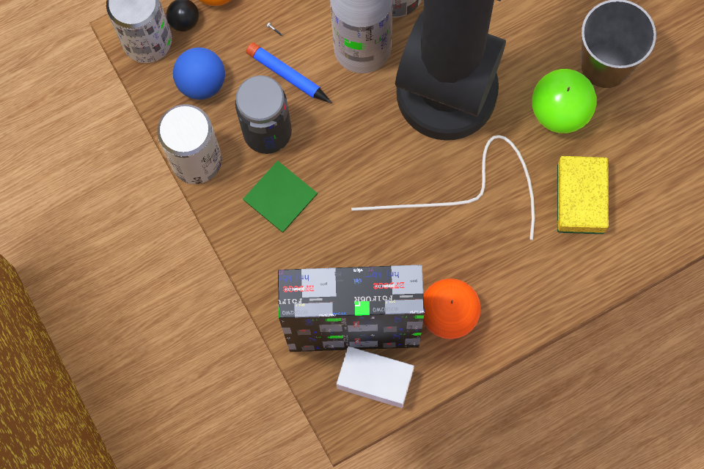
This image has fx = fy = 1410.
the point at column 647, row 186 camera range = 5.9ft
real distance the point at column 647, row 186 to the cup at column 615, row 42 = 0.6ft
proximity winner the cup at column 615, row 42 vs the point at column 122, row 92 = the cup at column 615, row 42
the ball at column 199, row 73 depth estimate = 5.8ft
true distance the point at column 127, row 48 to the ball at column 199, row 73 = 0.4ft
